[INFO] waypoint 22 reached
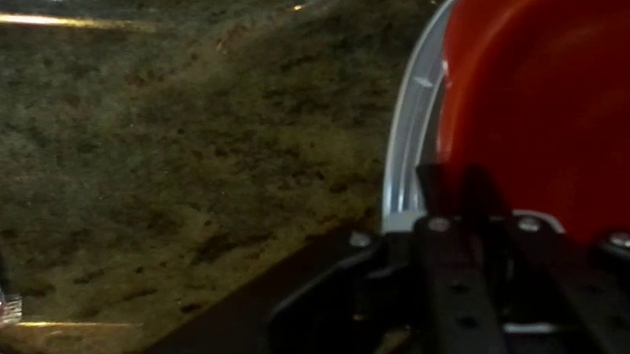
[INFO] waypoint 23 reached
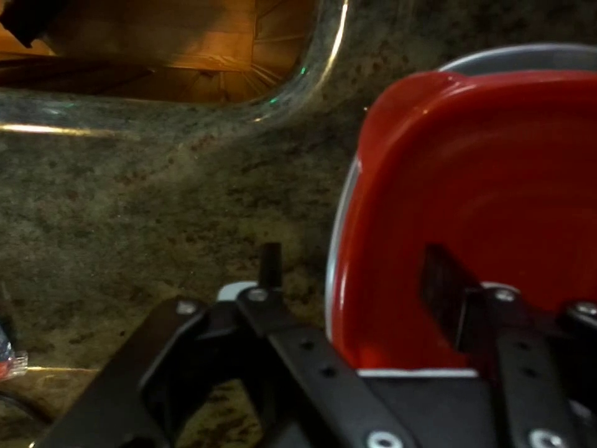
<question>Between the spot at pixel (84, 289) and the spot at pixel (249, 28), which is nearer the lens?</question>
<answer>The spot at pixel (84, 289).</answer>
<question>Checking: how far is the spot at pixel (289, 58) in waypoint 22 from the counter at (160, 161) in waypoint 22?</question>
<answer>3.0 inches.</answer>
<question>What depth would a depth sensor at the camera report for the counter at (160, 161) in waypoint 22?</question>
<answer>10.4 inches.</answer>
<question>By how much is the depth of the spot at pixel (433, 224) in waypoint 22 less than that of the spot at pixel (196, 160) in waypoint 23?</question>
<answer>4.4 inches.</answer>
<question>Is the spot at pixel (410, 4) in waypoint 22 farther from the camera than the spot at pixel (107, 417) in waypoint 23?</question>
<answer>Yes.</answer>
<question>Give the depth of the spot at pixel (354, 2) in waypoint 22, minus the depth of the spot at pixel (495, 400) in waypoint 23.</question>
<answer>6.0 inches.</answer>
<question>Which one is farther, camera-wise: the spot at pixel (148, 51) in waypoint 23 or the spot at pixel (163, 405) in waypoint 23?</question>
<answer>The spot at pixel (148, 51) in waypoint 23.</answer>
